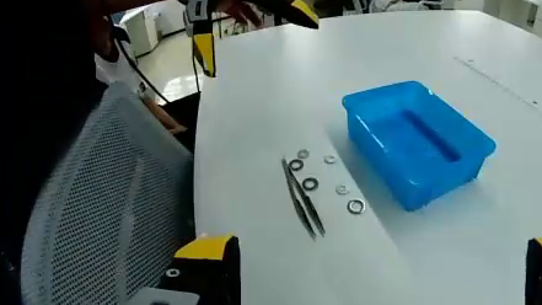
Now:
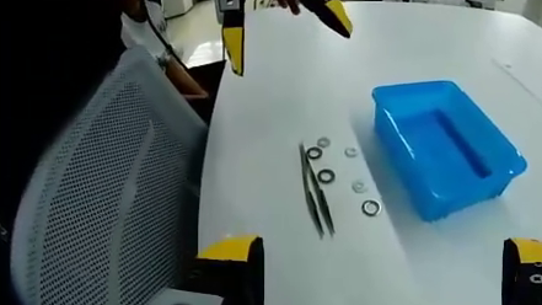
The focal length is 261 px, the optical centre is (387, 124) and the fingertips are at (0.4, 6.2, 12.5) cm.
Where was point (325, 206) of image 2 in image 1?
[313, 210]
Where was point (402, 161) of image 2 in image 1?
[378, 160]
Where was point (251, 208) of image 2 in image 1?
[243, 223]
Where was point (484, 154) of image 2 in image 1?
[455, 142]
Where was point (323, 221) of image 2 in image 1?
[314, 224]
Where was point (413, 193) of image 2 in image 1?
[393, 188]
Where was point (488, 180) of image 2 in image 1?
[459, 163]
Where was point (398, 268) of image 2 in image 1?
[386, 259]
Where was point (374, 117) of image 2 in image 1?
[347, 124]
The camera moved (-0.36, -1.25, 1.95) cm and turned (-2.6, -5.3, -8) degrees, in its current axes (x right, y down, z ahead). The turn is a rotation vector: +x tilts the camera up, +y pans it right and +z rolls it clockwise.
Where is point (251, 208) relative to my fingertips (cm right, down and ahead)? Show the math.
Match in image 1: (243, 223)
Lens distortion: significant, but it mostly cancels in the depth
With the camera's turn undone = (243, 223) rotated by (2.6, 5.3, 8) degrees = (264, 188)
Parallax in y = 188 - 208 = -20 px
Pixels from centre = 188 - 124 = 64 px
Depth = (focal length * move down - pixels from centre * move ahead) / parallax = (261 * (-1.25) - 64 * 1.95) / (-20) = (-326.25 - 124.8) / (-20) = -451.05 / (-20) = 22.6 cm
Right of the camera: about -13.6 cm
Down from the camera: about 8.4 cm
Offset = (right, down, depth) - fingertips = (-13.6, 8.4, 22.6) - (0.4, 6.2, 12.5) = (-14.0, 2.2, 10.1) cm
Between the fingers? no
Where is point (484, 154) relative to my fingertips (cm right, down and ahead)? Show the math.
Match in image 1: (455, 142)
Lens distortion: too large to triangulate
Depth: about 30.2 cm
Right of the camera: about 11.9 cm
Down from the camera: about 3.6 cm
Offset = (right, down, depth) - fingertips = (11.9, 3.6, 30.2) - (0.4, 6.2, 12.5) = (11.5, -2.6, 17.7) cm
Between the fingers? no
